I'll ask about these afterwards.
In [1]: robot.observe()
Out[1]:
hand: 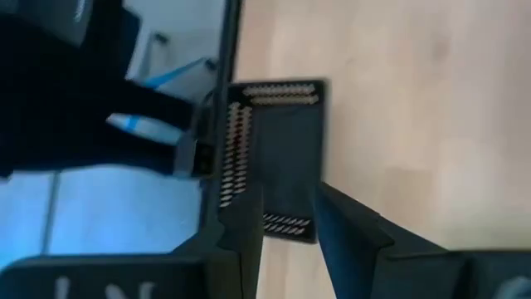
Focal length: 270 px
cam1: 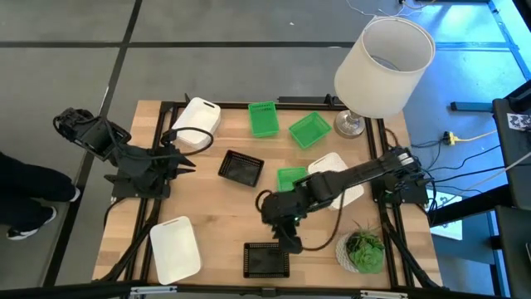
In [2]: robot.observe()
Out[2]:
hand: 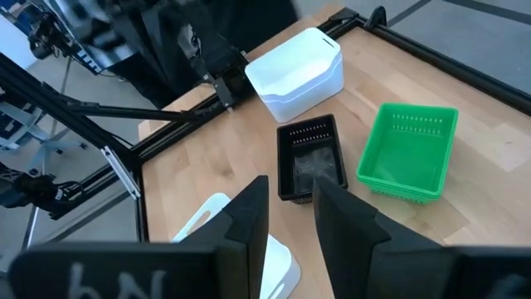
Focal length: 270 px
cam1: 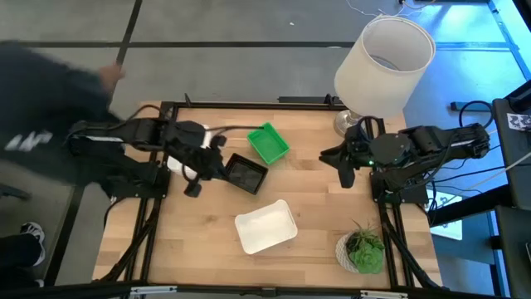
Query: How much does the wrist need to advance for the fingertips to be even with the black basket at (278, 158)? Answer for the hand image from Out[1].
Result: 20.3 cm.
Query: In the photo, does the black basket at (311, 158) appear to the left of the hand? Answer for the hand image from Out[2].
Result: No.
